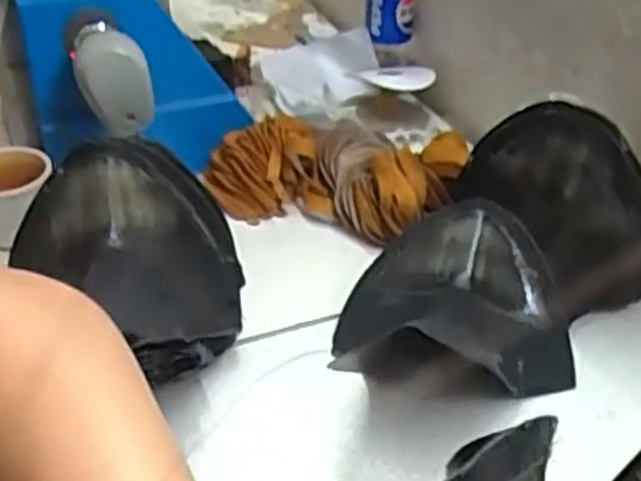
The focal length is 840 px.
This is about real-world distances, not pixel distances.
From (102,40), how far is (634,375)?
0.49 m

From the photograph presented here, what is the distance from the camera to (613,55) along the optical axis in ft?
2.31

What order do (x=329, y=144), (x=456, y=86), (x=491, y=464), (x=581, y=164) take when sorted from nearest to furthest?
(x=491, y=464)
(x=581, y=164)
(x=329, y=144)
(x=456, y=86)

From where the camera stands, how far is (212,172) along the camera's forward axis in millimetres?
808

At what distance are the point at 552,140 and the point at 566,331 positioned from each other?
0.14m

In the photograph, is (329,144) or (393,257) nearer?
(393,257)

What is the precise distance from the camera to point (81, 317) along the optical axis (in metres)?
0.33

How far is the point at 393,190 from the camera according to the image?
0.73m

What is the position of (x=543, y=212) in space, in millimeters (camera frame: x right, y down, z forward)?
(167, -21, 638)

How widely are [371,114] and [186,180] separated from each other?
0.41 m

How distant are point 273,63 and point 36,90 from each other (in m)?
0.36

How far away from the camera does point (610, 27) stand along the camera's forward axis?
0.71m

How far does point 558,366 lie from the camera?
61.6 cm

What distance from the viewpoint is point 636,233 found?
1.991ft

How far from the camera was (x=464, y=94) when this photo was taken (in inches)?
36.69

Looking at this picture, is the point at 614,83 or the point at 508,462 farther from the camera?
the point at 614,83

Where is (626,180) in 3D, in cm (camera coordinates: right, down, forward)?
(21.7, -4.3, 60.4)

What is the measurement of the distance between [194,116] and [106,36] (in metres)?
0.15

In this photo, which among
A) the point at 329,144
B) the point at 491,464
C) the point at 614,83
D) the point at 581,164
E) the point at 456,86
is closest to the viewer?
the point at 491,464

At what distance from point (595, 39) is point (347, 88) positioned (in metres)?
0.30

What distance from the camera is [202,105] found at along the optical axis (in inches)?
32.64

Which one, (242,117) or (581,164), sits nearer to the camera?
(581,164)

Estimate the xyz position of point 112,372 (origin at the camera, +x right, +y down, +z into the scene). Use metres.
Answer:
(-0.074, 0.047, 0.299)
